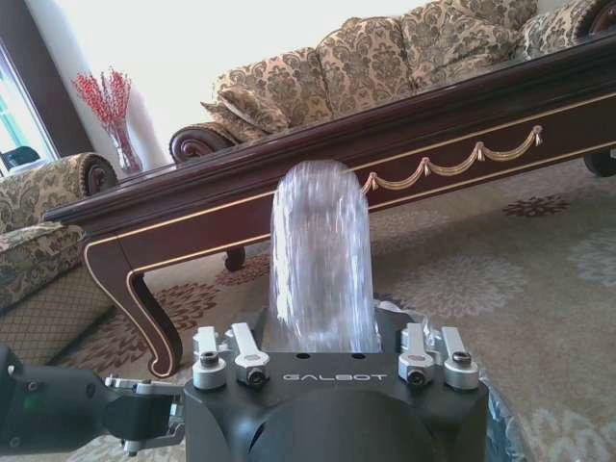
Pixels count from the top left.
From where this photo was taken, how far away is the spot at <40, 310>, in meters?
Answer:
1.23 m
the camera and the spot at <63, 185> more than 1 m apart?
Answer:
yep
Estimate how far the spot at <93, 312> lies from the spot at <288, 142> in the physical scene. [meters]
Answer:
1.15 m
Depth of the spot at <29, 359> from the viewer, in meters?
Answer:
1.15 m
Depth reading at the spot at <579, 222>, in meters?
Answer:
1.12 m
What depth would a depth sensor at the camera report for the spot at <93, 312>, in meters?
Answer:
1.45 m
